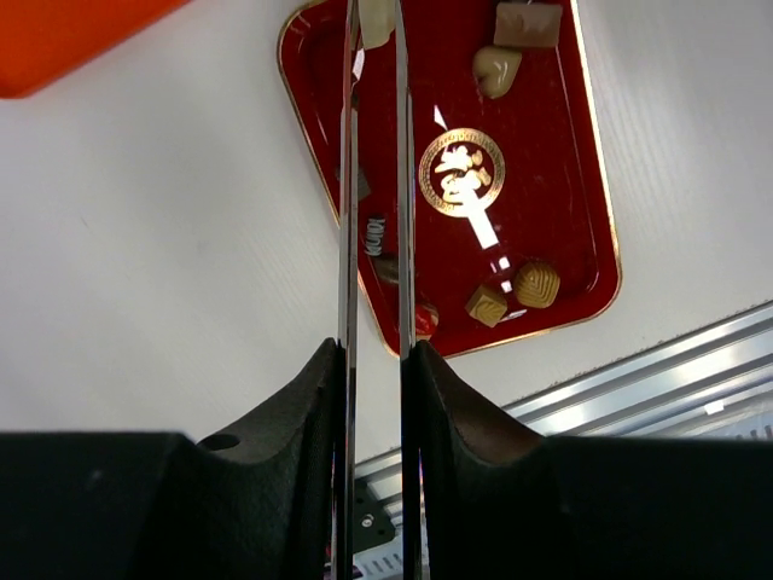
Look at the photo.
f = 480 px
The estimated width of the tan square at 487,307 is 2.5 cm.
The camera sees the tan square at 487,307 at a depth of 32.9 cm.
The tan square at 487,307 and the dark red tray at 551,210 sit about 7.7 cm from each other.
